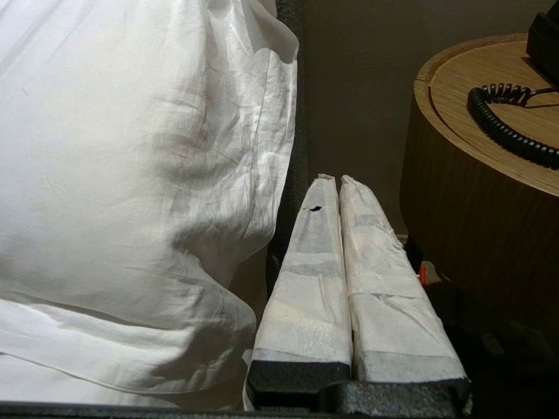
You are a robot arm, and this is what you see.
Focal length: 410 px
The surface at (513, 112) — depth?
Around 391 mm.

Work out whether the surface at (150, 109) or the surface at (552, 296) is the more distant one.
The surface at (552, 296).

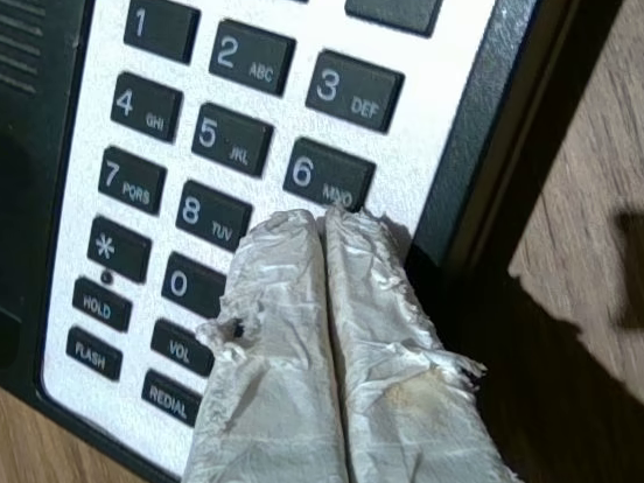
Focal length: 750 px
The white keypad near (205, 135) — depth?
Around 141 mm.

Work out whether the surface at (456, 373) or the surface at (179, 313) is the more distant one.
The surface at (179, 313).

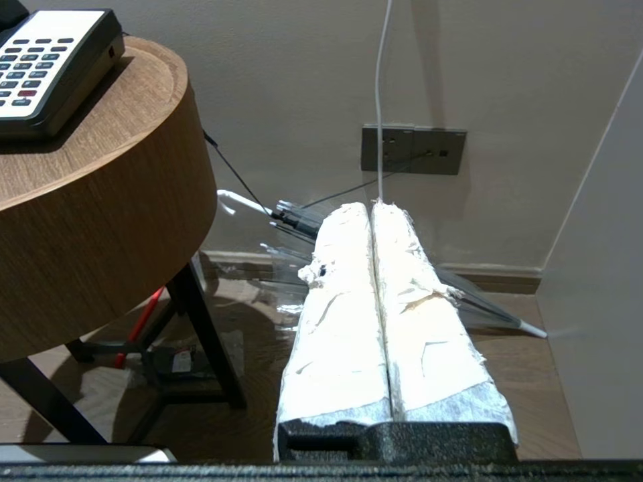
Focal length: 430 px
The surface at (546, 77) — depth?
Around 629 mm.

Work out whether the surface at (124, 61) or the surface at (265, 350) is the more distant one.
The surface at (265, 350).

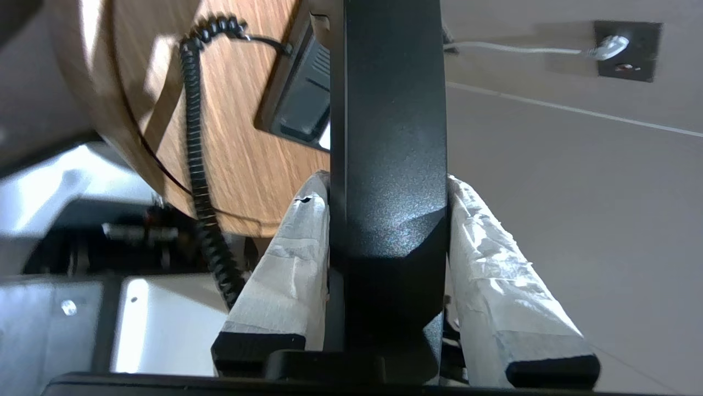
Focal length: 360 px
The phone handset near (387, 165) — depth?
Around 94 mm.

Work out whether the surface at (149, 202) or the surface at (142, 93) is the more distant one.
The surface at (149, 202).

